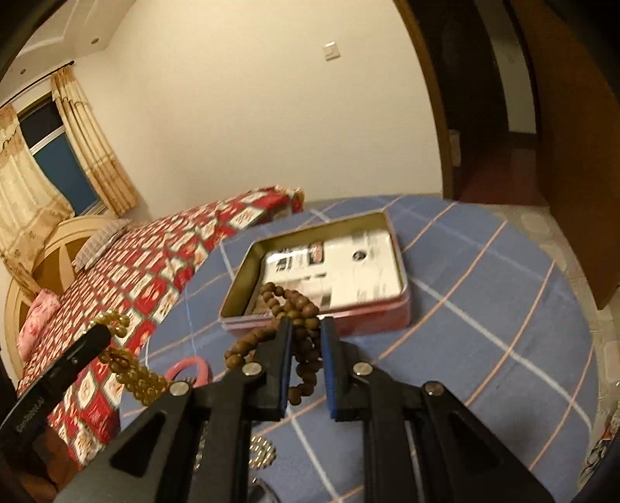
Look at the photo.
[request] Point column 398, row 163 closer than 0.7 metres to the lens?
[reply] No.
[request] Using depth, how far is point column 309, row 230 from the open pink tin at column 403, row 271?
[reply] Around 0.160 metres.
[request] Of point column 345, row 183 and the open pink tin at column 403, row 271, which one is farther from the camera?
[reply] Point column 345, row 183 lies farther out.
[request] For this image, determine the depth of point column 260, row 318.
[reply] Around 0.226 metres.
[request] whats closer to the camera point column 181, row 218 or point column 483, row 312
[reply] Point column 483, row 312 is nearer the lens.
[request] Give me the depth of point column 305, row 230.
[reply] Approximately 0.327 metres.
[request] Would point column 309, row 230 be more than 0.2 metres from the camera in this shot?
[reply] Yes.
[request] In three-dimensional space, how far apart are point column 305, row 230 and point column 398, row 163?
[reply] Around 1.172 metres, point to point.
